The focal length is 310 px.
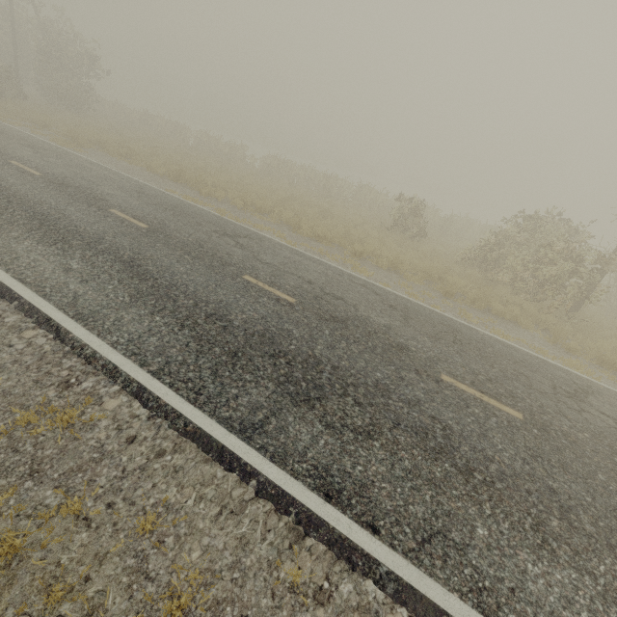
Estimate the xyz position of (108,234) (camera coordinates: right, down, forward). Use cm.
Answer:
(-499, -184, 770)

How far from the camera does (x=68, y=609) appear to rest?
2441 mm

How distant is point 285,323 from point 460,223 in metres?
20.3

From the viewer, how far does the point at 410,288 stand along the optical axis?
10.6m

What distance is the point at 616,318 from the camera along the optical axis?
1273 cm

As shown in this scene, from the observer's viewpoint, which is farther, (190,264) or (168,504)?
(190,264)

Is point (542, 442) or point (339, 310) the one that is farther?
point (339, 310)

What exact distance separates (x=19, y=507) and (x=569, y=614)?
552 cm

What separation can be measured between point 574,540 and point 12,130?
77.5 feet

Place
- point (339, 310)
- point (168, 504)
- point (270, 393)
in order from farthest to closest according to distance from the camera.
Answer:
point (339, 310), point (270, 393), point (168, 504)

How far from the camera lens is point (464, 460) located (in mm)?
4449

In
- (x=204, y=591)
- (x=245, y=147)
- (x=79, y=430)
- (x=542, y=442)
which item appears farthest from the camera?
(x=245, y=147)

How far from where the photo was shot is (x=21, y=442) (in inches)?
134

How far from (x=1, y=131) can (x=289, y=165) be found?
16503 mm

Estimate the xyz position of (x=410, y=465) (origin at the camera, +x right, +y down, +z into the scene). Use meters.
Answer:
(1.38, 2.12, 4.17)

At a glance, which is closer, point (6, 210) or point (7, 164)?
point (6, 210)

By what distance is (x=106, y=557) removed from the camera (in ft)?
9.06

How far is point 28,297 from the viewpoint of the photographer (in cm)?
518

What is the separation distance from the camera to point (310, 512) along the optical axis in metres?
3.41

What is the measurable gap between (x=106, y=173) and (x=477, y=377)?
1509cm

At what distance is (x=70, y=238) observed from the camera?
7094 mm
